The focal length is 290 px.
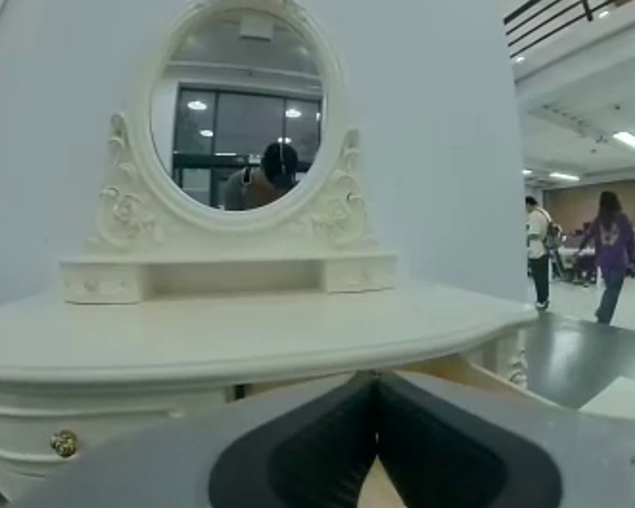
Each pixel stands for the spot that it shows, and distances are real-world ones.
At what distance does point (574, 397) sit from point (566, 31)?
363.9cm

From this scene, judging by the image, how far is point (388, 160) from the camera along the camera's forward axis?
775 millimetres

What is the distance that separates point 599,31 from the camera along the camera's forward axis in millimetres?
1450

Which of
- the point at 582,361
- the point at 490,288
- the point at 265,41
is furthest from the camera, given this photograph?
the point at 582,361

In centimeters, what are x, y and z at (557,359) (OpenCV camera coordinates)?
(176.5, 85.6, 167.4)

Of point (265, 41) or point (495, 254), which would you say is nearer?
point (265, 41)

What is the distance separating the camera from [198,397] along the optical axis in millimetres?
313

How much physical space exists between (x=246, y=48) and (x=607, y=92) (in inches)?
168.03

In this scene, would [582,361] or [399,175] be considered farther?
[582,361]

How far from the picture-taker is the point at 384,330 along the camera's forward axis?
379mm

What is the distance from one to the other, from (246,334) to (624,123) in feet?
18.927

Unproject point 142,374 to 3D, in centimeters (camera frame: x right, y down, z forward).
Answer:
(-18.6, 12.7, 28.4)

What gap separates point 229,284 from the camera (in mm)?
659

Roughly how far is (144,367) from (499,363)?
503 millimetres

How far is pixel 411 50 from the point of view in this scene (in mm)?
774

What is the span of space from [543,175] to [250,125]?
5466 mm

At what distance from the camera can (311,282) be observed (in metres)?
0.682

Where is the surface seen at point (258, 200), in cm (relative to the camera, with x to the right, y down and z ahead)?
(-15.3, -13.4, 73.3)

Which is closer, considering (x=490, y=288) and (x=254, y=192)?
(x=254, y=192)

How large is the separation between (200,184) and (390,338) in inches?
23.02

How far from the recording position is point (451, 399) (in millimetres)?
80

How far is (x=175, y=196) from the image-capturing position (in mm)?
648

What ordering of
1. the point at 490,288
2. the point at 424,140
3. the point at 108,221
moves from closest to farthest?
the point at 108,221
the point at 424,140
the point at 490,288
